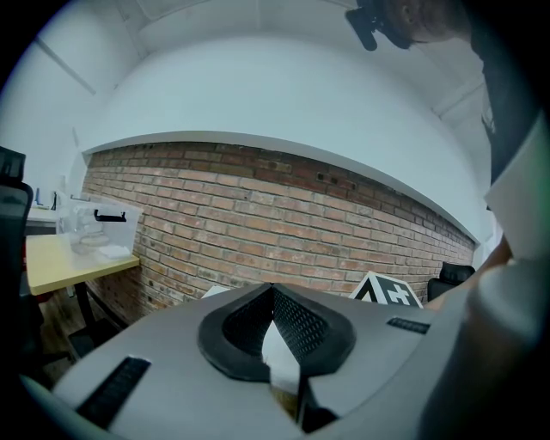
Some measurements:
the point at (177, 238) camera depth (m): 0.558
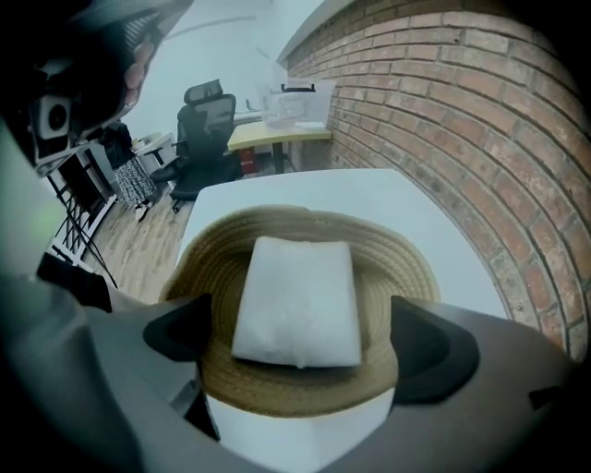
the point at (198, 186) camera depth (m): 0.844
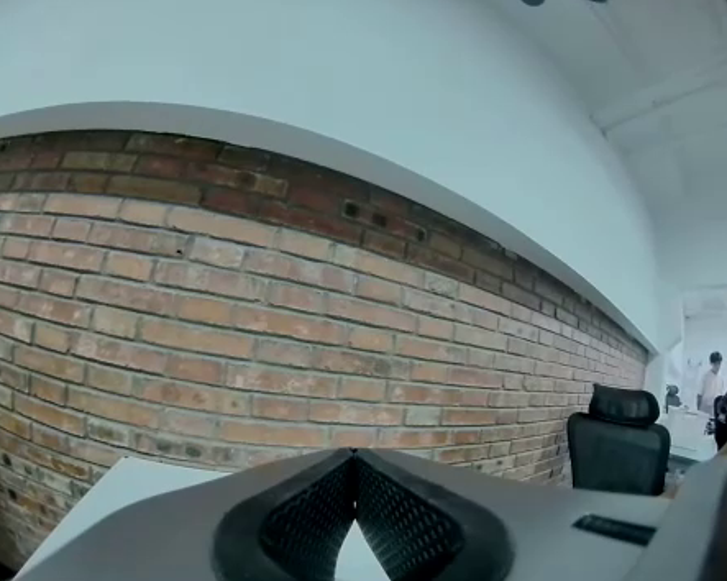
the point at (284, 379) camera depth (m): 0.468
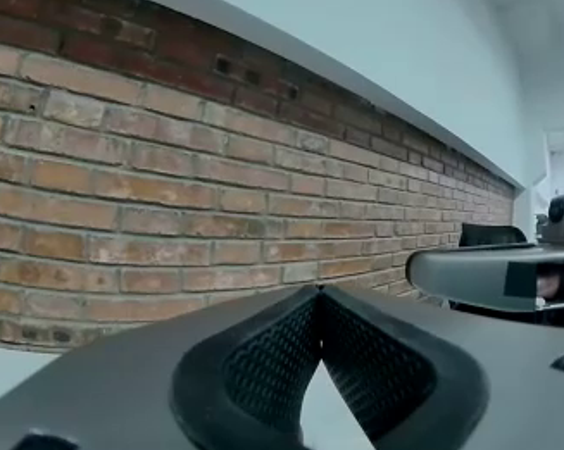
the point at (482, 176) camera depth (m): 1.482
